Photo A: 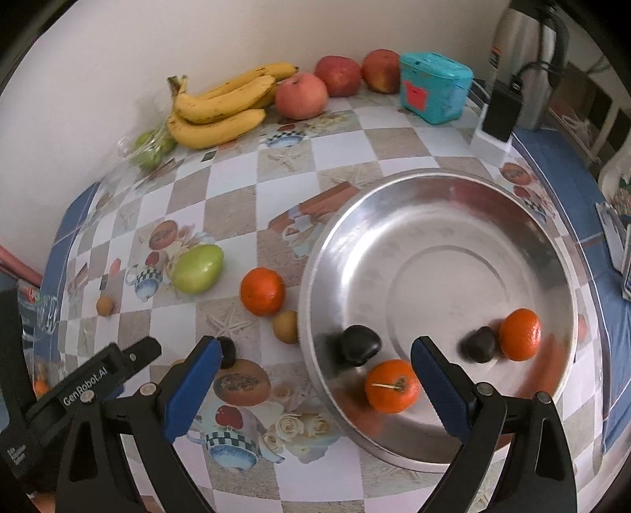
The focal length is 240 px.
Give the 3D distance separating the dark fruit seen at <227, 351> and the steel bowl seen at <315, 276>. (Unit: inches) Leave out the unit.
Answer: 3.6
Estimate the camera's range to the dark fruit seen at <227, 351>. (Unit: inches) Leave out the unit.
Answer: 6.8
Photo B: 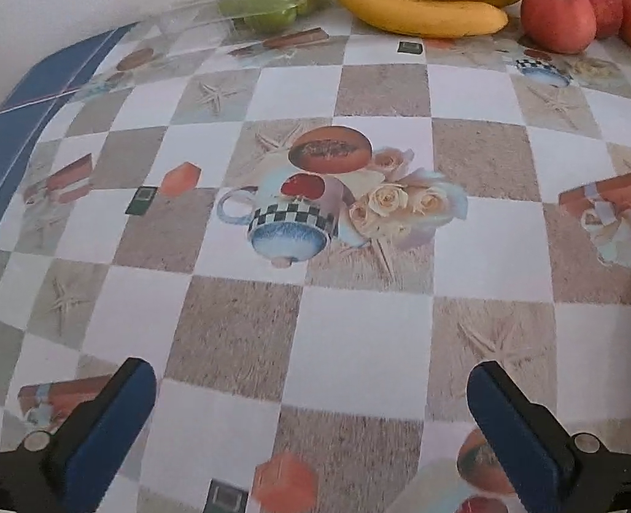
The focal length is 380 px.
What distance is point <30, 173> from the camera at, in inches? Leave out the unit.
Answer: 11.7
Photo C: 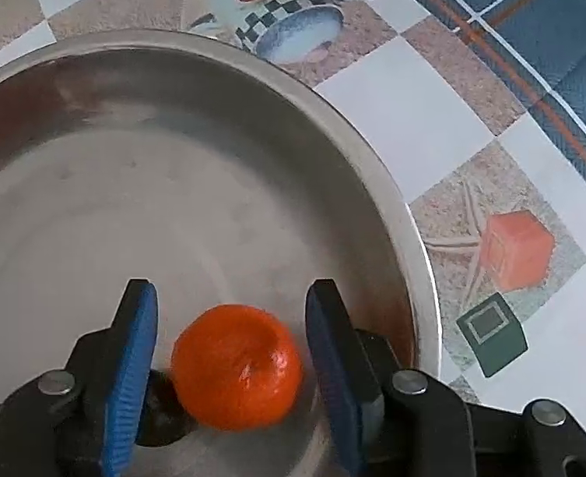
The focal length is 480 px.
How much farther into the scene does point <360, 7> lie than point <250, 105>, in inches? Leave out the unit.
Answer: 1.3
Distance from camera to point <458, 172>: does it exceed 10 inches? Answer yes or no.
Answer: No
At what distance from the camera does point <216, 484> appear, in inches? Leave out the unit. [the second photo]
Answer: 6.0
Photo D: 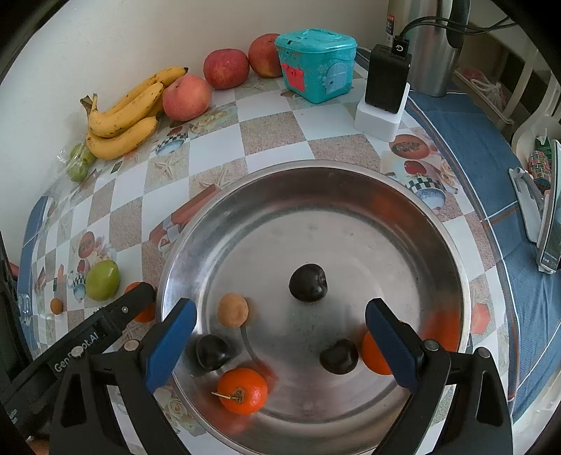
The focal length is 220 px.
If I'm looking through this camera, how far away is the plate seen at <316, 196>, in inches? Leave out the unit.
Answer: 6.9
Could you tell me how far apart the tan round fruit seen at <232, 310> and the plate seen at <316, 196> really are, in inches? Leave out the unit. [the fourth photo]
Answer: 4.4
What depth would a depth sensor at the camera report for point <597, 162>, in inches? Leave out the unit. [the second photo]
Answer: 7.8
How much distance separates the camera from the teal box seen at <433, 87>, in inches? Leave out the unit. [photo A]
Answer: 7.8
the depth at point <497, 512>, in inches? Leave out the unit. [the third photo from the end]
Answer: 5.0
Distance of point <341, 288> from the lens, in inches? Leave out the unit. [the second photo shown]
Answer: 7.6
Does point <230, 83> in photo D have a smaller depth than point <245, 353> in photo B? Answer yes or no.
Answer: No
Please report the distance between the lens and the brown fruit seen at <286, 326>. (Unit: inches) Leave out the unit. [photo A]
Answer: 6.5
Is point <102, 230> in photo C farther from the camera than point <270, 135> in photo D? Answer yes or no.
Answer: No
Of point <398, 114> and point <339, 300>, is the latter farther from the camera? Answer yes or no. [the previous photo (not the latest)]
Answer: No
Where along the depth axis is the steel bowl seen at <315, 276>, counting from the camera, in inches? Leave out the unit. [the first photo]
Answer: 6.6
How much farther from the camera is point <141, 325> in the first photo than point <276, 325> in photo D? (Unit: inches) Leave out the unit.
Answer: 2.3
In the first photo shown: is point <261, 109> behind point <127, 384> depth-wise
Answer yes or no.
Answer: Yes
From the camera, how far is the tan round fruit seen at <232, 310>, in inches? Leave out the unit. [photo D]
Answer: 5.8
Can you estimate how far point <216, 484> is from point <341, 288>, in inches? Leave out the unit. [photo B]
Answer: 4.6
